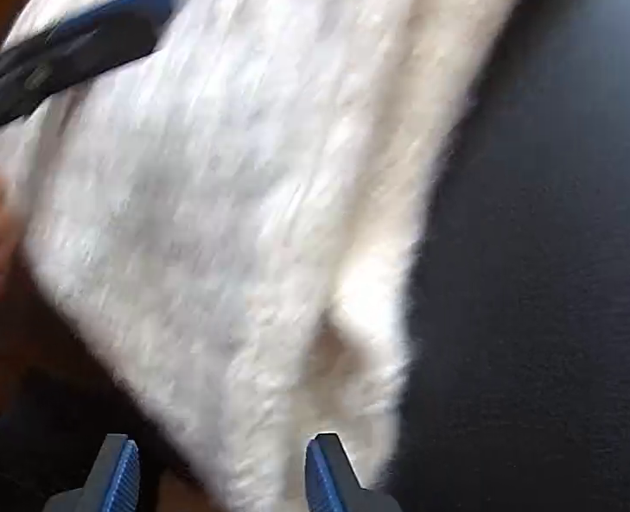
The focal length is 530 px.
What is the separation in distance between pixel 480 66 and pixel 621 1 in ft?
0.171

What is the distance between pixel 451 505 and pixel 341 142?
0.101 m

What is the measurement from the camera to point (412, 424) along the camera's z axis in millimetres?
137

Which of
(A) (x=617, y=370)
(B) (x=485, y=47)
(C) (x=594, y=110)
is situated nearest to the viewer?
(A) (x=617, y=370)

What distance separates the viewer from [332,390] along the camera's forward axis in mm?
148

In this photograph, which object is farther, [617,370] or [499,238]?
[499,238]

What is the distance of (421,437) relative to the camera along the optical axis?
0.135 metres

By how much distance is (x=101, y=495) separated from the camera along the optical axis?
0.280 feet

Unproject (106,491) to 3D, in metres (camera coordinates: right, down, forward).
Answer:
(-0.038, 0.044, 0.087)

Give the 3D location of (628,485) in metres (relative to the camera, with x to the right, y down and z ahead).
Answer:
(0.073, 0.048, 0.097)

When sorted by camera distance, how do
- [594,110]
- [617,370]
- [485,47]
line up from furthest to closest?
[485,47], [594,110], [617,370]

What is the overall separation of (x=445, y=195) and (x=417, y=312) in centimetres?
3.4

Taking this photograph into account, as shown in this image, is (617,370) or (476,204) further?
(476,204)

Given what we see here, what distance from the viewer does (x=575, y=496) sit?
104mm

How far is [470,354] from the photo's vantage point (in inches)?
5.25

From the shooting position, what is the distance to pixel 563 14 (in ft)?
0.456

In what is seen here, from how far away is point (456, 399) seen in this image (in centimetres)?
13.2

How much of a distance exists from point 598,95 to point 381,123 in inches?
2.52

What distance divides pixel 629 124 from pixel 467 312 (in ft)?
0.222

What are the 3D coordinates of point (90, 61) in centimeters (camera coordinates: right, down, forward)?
(-6.0, -5.6, 13.3)

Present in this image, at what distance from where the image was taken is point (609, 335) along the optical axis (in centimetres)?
11.1

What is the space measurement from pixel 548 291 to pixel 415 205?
0.047 m
